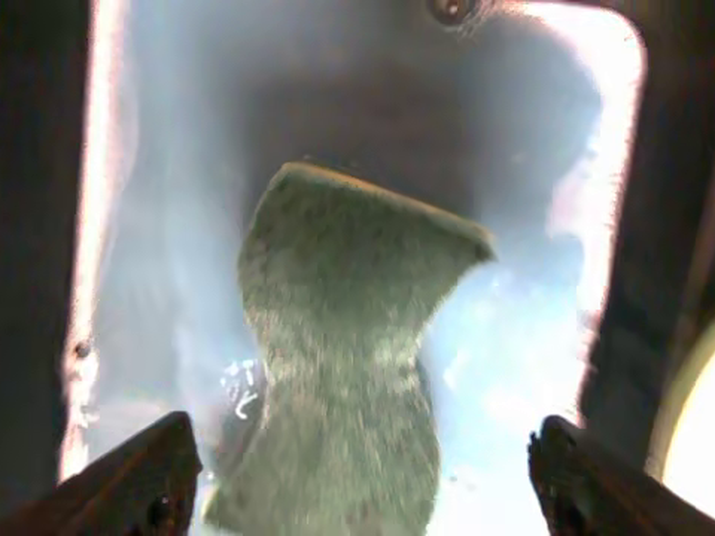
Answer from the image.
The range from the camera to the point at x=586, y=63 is 15.5 cm.
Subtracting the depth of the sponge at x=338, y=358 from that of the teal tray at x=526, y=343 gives 2.7 cm.
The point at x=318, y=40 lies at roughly 15.2 cm from the camera.
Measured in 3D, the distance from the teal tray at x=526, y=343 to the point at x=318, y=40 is 12.2 cm.
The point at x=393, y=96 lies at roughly 15.5 cm from the camera.
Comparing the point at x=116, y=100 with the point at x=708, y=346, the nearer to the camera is the point at x=116, y=100.
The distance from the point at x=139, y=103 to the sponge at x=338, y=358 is 10.0 cm.
